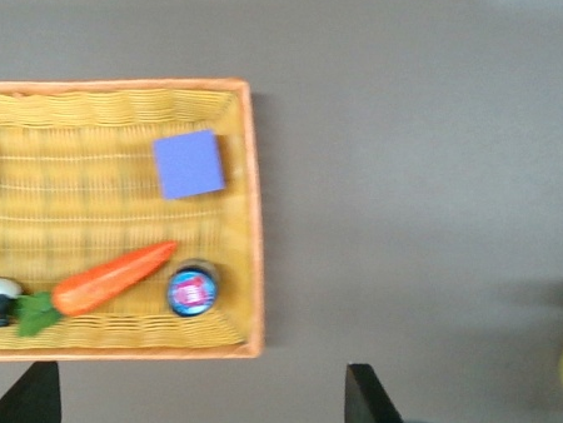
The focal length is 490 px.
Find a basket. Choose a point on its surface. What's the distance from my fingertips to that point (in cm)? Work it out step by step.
Where the fingertips would meet: at (202, 392), depth ≈ 16.4 cm
Basket: at (69, 198), depth ≈ 54.2 cm
Ahead = object depth - fingertip depth = 54.2 - 16.4 = 37.8 cm
Right of the fingertips ≈ -17.3 cm
Down from the fingertips ≈ -7.5 cm
Straight-line distance = sqrt(ahead^2 + right^2 + down^2) = sqrt(37.8^2 + (-17.3)^2 + (-7.5)^2) = 42.2 cm
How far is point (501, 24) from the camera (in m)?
0.55
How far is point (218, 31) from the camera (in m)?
0.54
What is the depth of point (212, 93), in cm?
49.3
